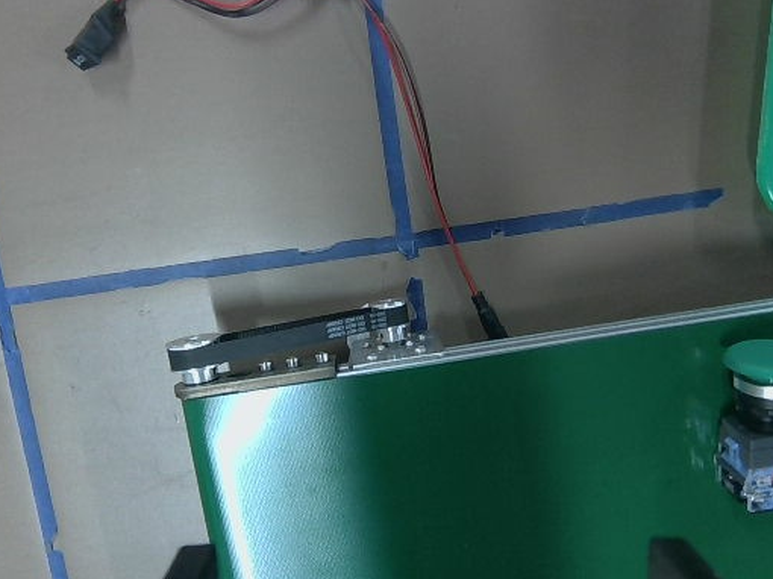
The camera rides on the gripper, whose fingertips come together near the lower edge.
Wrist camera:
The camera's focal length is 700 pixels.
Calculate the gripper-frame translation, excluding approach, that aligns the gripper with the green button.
Right 17.2 centimetres; up 1.1 centimetres
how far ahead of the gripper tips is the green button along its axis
About 17.6 centimetres
